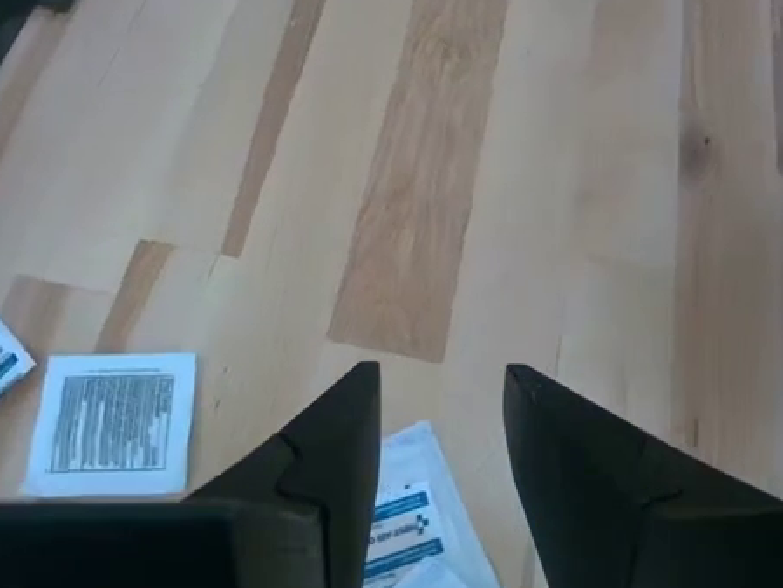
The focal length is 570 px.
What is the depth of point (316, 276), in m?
0.22
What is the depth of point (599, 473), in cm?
6.8
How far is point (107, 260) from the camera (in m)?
0.22
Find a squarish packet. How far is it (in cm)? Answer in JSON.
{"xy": [115, 421], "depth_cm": 20.1}
